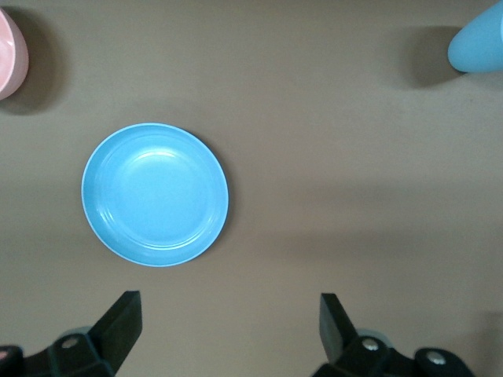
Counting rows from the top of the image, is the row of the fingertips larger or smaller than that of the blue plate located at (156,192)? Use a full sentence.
The row number is larger for the fingertips.

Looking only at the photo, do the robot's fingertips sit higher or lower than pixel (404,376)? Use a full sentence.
In the photo, the robot's fingertips appear higher than pixel (404,376).

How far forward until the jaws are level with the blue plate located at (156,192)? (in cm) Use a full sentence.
The forward offset of the blue plate located at (156,192) from the gripper's fingertips along the approach axis is 27.1 cm.

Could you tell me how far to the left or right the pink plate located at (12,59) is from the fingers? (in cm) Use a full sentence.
The side offset from the fingertips to the pink plate located at (12,59) works out to 26.3 cm left.

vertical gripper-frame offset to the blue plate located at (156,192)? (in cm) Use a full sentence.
The up/down offset of the blue plate located at (156,192) from the tool axis, in the gripper's frame, is 2.4 cm up.

